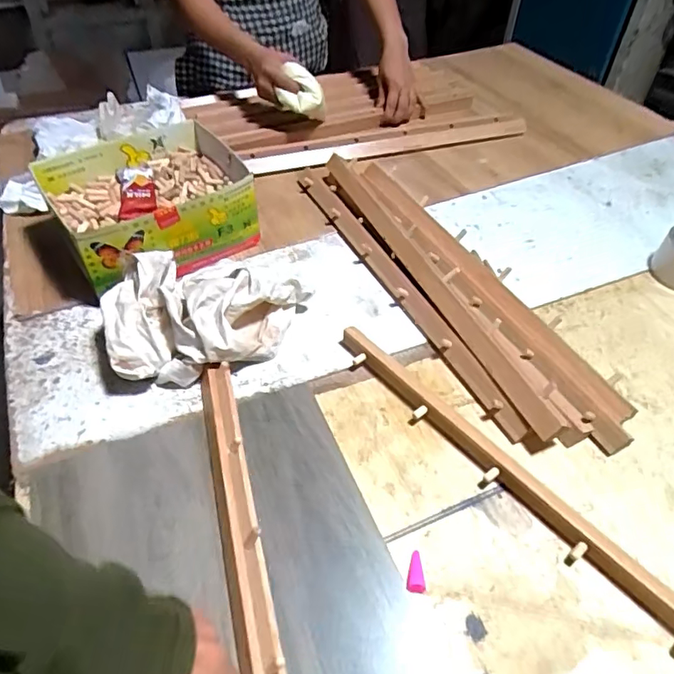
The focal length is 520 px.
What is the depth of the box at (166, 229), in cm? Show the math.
Edges: (64, 227), (253, 176)
Real size ≈ 27.3 cm
Size in the image = sqrt((253 - 64)^2 + (227 - 176)^2) = 196 px
Distance from the camera = focal length * real size / size in the image = 520 * 27.3 / 196 = 72.4 cm
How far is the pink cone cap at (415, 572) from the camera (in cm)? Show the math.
Edges: (416, 550), (415, 593)
Real size ≈ 3.8 cm
Size in the image = sqrt((416 - 415)^2 + (593 - 550)^2) = 43 px
Distance from the camera = focal length * real size / size in the image = 520 * 3.8 / 43 = 46.0 cm
